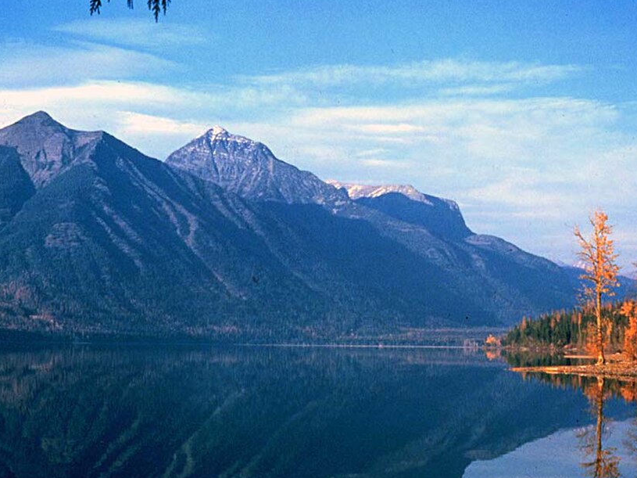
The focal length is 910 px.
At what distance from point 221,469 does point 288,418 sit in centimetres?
1816

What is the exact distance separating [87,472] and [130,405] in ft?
81.2

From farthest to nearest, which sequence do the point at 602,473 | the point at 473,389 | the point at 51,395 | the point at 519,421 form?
the point at 473,389, the point at 51,395, the point at 519,421, the point at 602,473

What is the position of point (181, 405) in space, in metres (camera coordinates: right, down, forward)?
(-8.30, 10.10, 54.97)

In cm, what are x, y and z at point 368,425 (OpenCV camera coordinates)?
(247, 922, 4525)

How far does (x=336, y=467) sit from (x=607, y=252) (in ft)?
173

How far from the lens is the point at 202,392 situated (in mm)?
67634

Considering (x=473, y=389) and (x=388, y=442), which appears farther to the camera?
(x=473, y=389)

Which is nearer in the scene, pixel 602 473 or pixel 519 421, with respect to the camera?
pixel 602 473

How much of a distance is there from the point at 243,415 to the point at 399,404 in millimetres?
12527

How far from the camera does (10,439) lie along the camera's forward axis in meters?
36.9

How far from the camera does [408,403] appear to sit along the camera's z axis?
59114 millimetres

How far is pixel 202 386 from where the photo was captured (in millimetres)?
74708

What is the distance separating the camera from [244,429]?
43231 mm

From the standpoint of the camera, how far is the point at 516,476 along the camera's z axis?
28110 millimetres

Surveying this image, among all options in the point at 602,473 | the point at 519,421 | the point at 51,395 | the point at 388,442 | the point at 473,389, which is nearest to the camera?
the point at 602,473

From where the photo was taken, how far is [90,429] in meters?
41.3

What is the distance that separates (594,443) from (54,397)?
119 ft

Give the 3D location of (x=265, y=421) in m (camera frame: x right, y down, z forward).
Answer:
(-2.74, 9.39, 46.89)

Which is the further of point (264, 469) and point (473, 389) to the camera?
point (473, 389)

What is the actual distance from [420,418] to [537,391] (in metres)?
17.9

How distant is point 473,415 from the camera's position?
50434mm

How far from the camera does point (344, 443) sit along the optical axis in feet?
124
